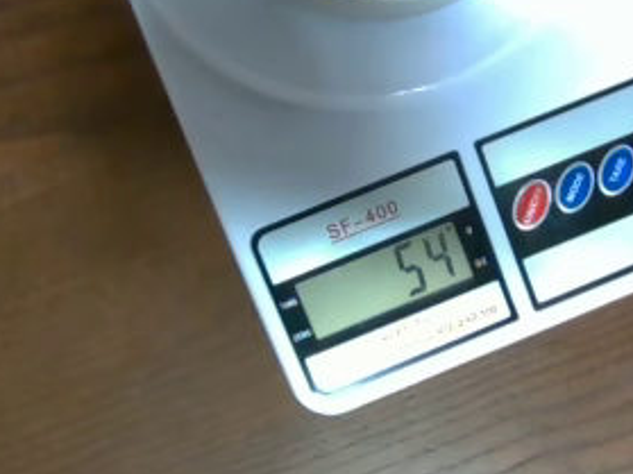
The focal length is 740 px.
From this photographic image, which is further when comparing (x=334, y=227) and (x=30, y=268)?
(x=30, y=268)

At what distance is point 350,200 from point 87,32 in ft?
0.34

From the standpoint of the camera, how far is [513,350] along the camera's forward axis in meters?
0.24

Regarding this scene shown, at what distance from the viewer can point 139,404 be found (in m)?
0.24

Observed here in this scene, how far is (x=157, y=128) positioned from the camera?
0.25 metres

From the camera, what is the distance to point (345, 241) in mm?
222

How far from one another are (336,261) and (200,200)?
0.171 ft

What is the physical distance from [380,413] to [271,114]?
0.10 metres

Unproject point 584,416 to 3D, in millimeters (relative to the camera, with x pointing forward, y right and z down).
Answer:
(236, 89, 59)

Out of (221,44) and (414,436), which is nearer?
(221,44)

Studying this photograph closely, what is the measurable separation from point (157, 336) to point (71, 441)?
0.04 metres

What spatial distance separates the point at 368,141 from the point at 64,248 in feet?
0.34

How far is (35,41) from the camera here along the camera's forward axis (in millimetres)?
248

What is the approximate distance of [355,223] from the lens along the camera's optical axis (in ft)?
0.73

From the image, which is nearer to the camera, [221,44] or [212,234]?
[221,44]

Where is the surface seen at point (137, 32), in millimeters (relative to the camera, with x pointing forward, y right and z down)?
(248, -58, -65)

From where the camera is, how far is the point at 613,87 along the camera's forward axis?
0.22 metres

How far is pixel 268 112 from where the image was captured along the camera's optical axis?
22.3cm

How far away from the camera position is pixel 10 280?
242mm

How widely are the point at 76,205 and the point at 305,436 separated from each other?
10.5cm

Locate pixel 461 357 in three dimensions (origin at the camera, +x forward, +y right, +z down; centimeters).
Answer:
(22.4, 4.5, 3.7)
